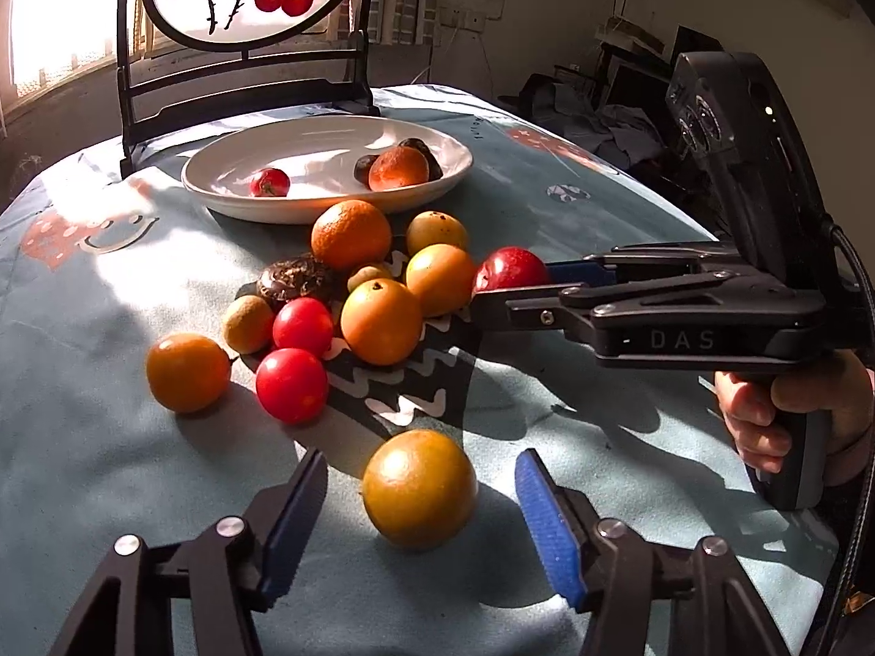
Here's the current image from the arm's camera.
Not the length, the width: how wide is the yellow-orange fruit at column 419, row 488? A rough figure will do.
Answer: 4 cm
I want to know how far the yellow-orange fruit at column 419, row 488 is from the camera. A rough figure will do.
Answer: 11 cm
